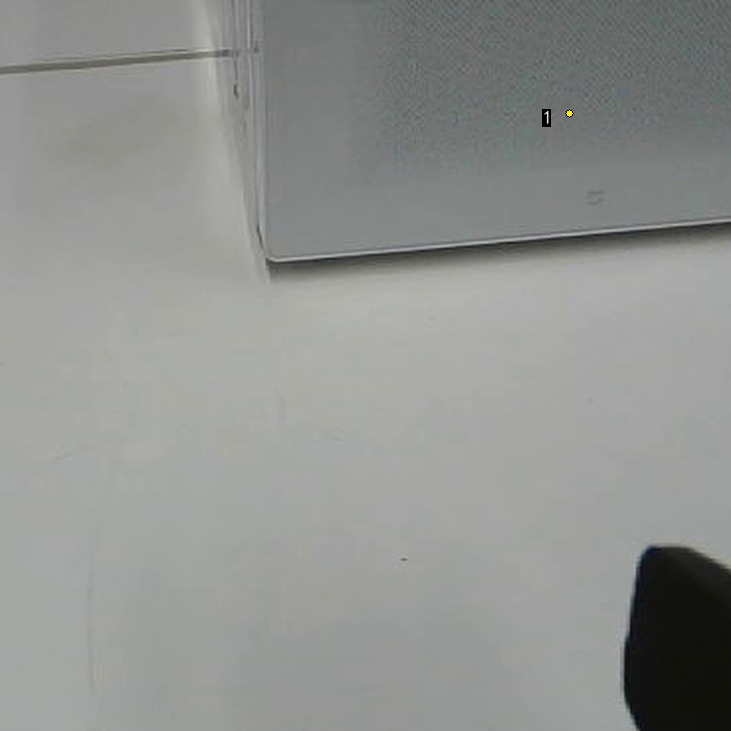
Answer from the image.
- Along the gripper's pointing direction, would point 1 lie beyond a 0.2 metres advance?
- Yep
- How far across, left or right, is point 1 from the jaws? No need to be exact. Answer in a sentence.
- For the fingers to line up with point 1, the hand should shift 0.16 metres to the right.
